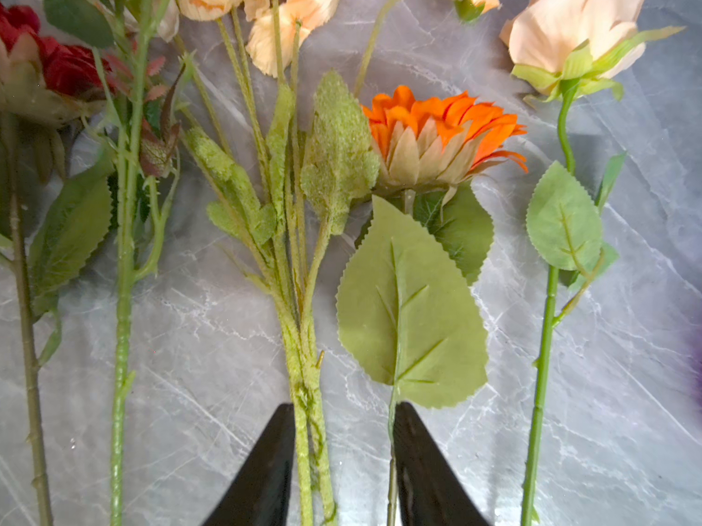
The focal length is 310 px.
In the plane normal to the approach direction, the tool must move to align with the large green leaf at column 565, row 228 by 12 cm to the right and 2 cm up.
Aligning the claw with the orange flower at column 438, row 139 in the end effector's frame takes 4 cm to the right and 7 cm up.
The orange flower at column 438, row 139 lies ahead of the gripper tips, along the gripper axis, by 7 cm.
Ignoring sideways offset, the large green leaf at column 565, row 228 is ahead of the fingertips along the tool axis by 9 cm.
